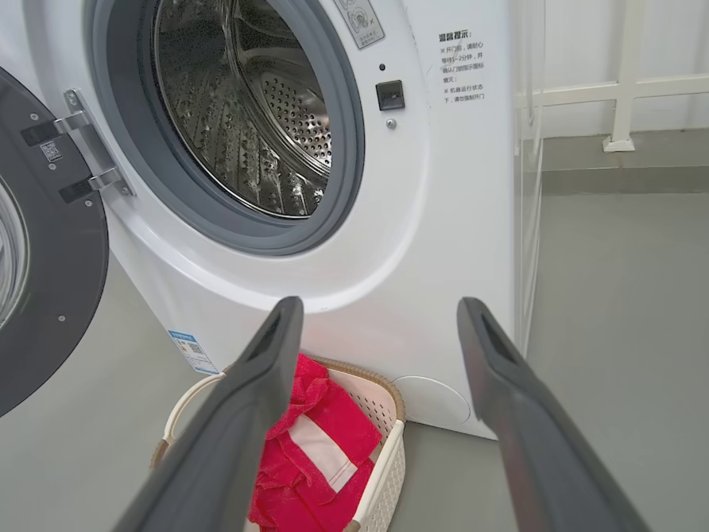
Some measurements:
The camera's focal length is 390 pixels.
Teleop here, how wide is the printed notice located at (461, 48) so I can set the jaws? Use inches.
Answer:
1.3 in
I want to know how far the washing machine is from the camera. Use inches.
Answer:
30.6 in
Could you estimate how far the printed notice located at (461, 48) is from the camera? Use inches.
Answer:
10.9 in
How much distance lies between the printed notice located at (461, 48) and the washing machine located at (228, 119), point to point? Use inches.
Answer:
24.7 in
